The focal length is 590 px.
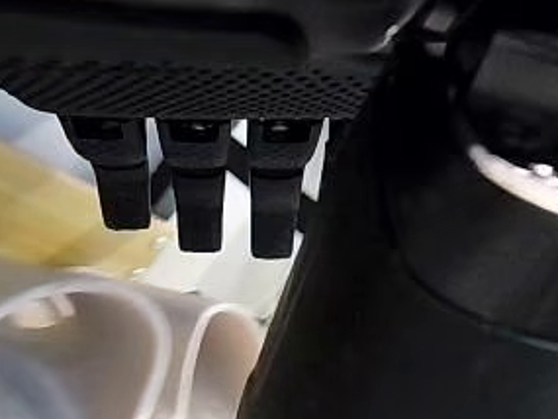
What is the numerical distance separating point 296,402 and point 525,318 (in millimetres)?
27

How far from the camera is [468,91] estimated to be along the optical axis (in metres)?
0.05

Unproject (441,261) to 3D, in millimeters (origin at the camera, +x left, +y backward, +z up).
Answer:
(-15, -55, -5)

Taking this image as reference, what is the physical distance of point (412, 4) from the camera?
0.05 metres

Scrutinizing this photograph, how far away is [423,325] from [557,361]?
13mm

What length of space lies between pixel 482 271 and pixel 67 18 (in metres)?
0.04

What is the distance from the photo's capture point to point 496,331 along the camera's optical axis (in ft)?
0.18

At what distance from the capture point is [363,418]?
64 mm

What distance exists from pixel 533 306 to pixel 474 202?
1.2 cm

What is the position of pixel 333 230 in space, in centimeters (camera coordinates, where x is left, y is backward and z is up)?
(-0.6, -6.2, -0.2)

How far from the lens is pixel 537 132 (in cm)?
5.5

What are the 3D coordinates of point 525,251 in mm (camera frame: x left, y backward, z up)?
(-22, -53, -4)

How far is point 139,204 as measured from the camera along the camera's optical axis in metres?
0.17

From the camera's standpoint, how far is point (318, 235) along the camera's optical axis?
64 millimetres

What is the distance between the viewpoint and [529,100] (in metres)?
0.05

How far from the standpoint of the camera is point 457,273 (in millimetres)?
55
